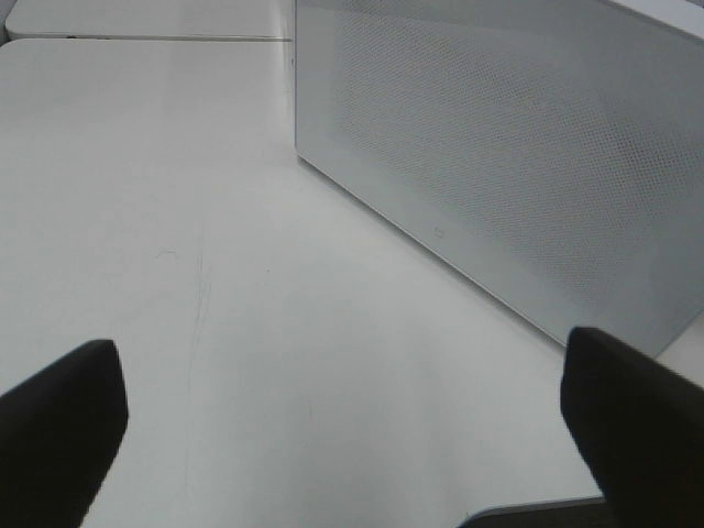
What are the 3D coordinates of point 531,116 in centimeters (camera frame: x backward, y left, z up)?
(-33.6, -11.2, 7.6)

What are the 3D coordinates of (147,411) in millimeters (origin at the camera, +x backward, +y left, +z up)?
(-380, 140, -120)

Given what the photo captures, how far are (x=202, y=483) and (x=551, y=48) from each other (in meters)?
0.337

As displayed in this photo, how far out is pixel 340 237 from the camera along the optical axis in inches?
19.66

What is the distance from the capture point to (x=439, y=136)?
0.401 metres

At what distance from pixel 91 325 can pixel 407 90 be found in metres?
0.299

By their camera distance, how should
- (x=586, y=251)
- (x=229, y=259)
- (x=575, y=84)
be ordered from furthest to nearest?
1. (x=229, y=259)
2. (x=586, y=251)
3. (x=575, y=84)

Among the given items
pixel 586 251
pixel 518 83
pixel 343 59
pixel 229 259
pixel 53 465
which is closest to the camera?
pixel 53 465

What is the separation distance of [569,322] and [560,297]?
22 millimetres

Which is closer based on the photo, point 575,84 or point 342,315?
point 575,84

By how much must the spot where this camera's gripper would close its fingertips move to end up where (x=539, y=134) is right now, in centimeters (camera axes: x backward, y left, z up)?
(-21.7, -11.8, 9.7)

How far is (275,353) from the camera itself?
41.7 cm

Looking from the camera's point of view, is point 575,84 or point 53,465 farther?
point 575,84

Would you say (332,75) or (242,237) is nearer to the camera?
(332,75)

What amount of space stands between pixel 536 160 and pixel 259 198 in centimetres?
27.2

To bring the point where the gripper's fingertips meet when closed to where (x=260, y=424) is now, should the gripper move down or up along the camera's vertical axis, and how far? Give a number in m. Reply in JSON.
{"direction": "down", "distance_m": 0.096}

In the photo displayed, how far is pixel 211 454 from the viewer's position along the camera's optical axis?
36.4 cm

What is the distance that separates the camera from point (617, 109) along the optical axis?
0.967 feet

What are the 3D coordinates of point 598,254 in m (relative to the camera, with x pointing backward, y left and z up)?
(-0.353, -0.161, -0.009)

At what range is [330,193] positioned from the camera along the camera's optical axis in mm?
536

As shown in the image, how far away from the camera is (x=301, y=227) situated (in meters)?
0.505

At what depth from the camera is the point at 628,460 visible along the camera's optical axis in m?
0.099

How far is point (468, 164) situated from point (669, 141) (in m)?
0.137

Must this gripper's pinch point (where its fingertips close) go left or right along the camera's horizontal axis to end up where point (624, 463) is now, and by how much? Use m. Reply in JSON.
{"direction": "right", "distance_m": 0.050}

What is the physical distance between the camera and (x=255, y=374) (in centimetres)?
40.4

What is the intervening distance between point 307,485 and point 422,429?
0.290ft

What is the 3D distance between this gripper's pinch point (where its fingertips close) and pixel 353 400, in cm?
28.8
